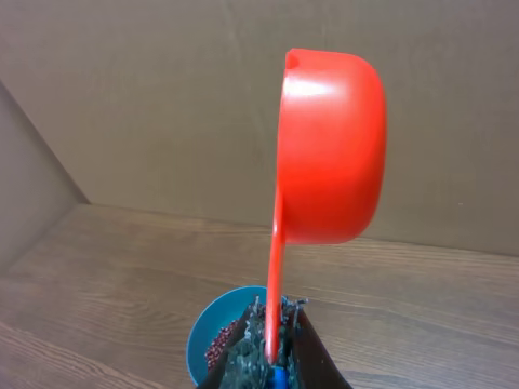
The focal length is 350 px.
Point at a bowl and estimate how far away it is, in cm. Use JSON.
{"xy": [224, 311], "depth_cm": 56.9}
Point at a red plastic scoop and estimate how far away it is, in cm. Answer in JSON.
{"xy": [332, 120], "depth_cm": 9.4}
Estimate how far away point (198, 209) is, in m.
0.87
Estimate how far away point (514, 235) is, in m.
0.58
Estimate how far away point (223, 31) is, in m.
0.53
